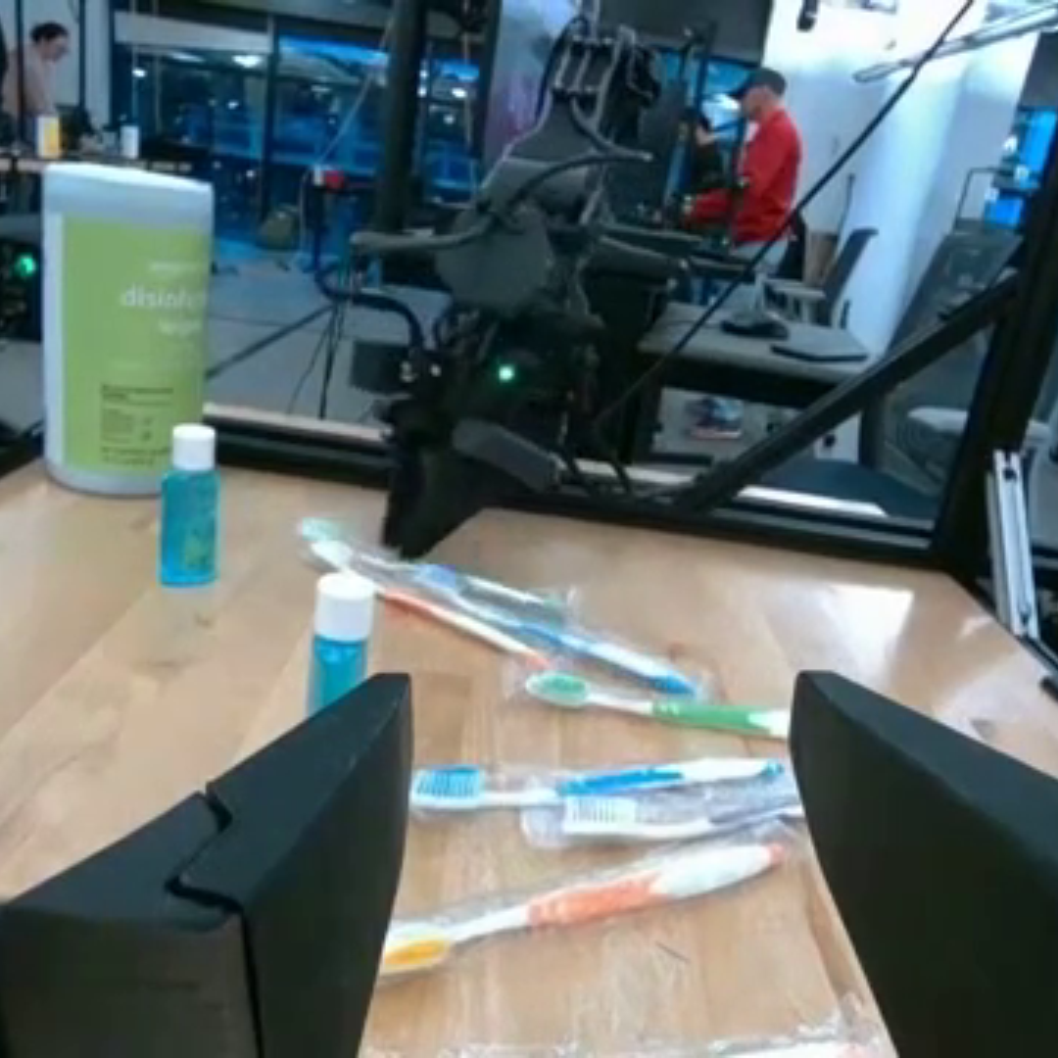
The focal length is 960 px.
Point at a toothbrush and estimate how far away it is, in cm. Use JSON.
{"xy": [556, 689], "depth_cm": 49.2}
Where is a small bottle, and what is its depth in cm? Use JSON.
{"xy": [192, 486], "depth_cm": 52.7}
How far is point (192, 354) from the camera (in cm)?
65.4
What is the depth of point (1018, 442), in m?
0.727
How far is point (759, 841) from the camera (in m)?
0.393
